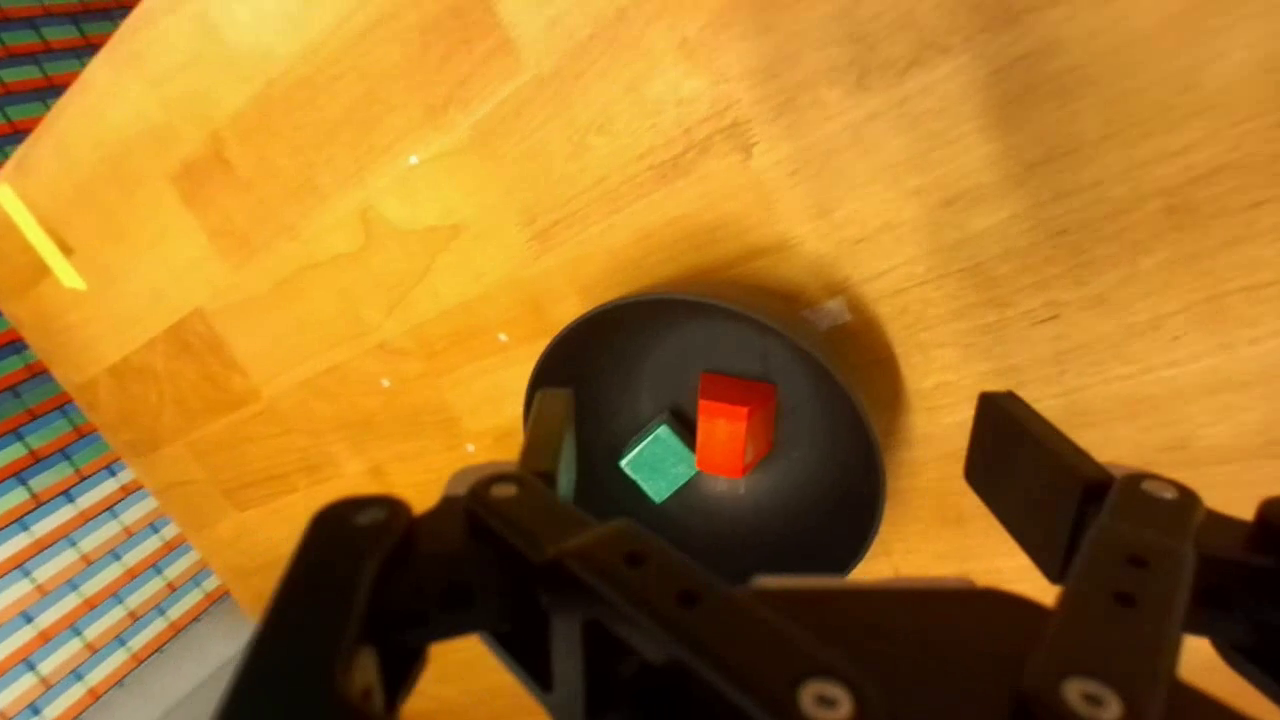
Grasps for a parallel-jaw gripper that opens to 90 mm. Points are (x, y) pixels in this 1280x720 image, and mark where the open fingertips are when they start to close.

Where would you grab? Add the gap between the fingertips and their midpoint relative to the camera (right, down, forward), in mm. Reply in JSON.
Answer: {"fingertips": [[685, 398], [792, 453]], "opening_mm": 61, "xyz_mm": [50, 32, 378]}

